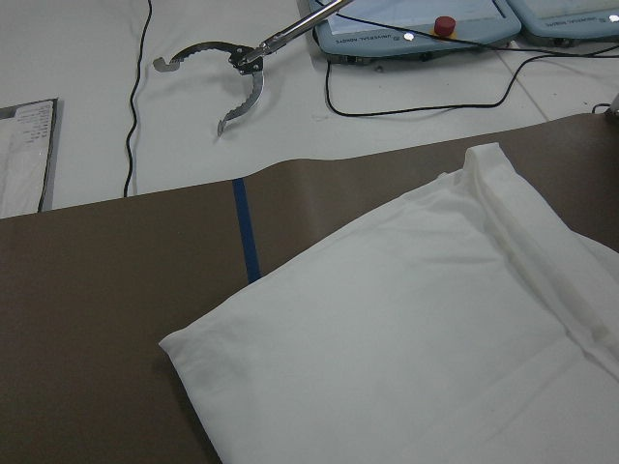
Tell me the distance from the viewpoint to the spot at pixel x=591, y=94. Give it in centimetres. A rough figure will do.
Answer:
62 centimetres
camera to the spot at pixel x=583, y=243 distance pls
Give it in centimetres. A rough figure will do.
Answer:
36 centimetres
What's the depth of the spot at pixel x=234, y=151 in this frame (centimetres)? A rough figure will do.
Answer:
57 centimetres
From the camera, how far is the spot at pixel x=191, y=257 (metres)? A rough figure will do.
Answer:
0.36 metres
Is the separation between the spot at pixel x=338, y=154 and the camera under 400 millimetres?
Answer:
nope
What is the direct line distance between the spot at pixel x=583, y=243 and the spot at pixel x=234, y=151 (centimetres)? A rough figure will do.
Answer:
39 centimetres
